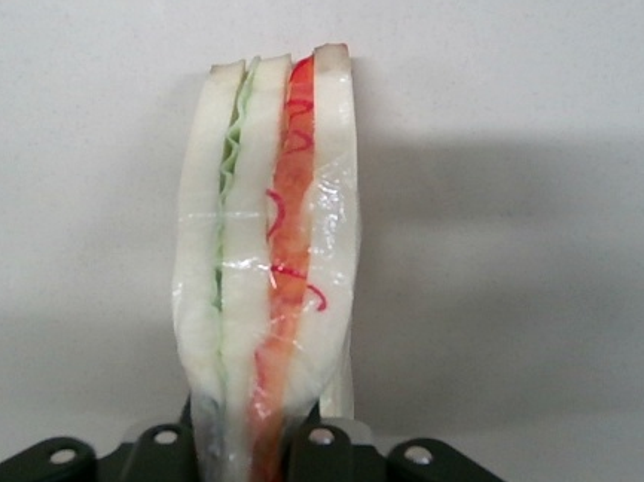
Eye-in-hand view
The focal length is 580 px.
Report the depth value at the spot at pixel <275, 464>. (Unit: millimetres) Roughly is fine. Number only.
115
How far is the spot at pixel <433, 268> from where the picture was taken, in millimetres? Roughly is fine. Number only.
225
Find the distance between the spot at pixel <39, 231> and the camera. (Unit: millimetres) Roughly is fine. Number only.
224
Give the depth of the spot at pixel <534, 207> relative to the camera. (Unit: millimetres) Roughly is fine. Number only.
217
